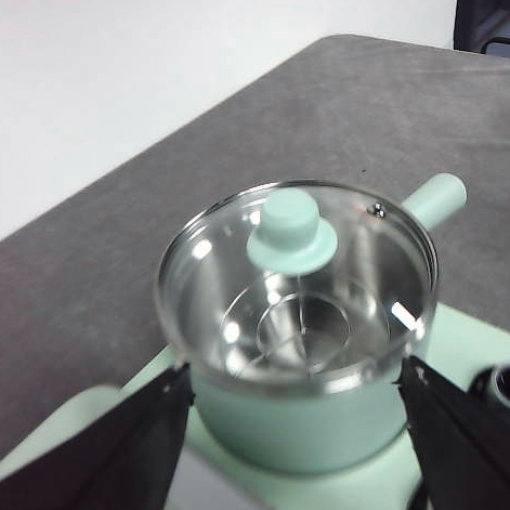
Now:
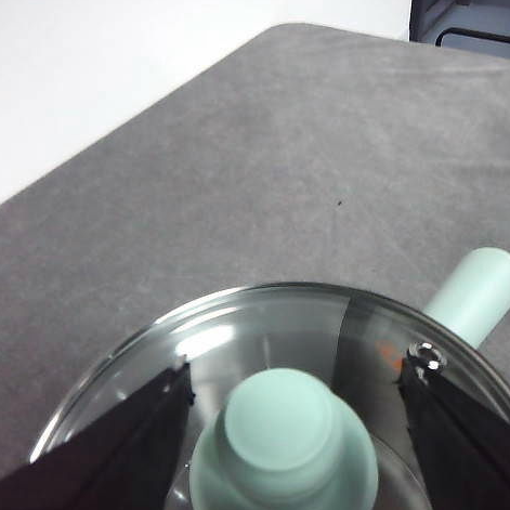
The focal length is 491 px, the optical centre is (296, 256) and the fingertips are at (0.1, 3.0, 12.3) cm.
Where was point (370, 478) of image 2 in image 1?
[332, 244]
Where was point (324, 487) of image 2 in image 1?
[305, 233]
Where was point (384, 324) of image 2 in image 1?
[356, 198]
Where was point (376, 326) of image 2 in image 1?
[352, 198]
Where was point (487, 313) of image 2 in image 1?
[435, 212]
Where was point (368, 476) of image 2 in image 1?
[331, 243]
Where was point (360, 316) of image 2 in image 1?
[343, 194]
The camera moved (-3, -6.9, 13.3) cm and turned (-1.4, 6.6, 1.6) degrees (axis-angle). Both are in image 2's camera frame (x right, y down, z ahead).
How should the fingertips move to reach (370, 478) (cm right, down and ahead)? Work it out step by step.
In image 1: (332, 244)
Lens distortion: small
With the camera's turn undone = (332, 244) rotated by (1.4, -6.6, -1.6) degrees = (275, 232)
Parallax in y = 232 - 478 = -246 px
Pixels from centre = 232 - 256 = -24 px
Depth = (focal length * move down - pixels from centre * move ahead) / parallax = (491 * (-6.9) - (-24) * 13.3) / (-246) = (-3387.9 - (-319.2)) / (-246) = -3068.7 / (-246) = 12.5 cm
Right of the camera = (x - centre x) * depth / focal length = (370 - 296) * 12.5 / 491 = 1.9 cm
Down from the camera = (y - centre y) * depth / focal length = (478 - 256) * 12.5 / 491 = 5.7 cm
From the fingertips = (right, down, depth) - fingertips = (1.9, 5.7, 12.5) - (0.1, 3.0, 12.3) = (1.8, 2.7, 0.2) cm
If I closed now, would that point be between the fingertips? no
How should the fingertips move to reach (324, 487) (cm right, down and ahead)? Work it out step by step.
In image 1: (305, 233)
Lens distortion: small
With the camera's turn undone = (305, 233) rotated by (1.4, -6.6, -1.6) degrees = (247, 221)
Parallax in y = 221 - 487 = -266 px
Pixels from centre = 221 - 256 = -35 px
Depth = (focal length * move down - pixels from centre * move ahead) / parallax = (491 * (-6.9) - (-35) * 13.3) / (-266) = (-3387.9 - (-465.5)) / (-266) = -2922.4 / (-266) = 11.0 cm
Right of the camera = (x - centre x) * depth / focal length = (324 - 296) * 11.0 / 491 = 0.6 cm
Down from the camera = (y - centre y) * depth / focal length = (487 - 256) * 11.0 / 491 = 5.2 cm
From the fingertips = (right, down, depth) - fingertips = (0.6, 5.2, 11.0) - (0.1, 3.0, 12.3) = (0.5, 2.2, -1.3) cm
If I closed now, would that point be between the fingertips? maybe
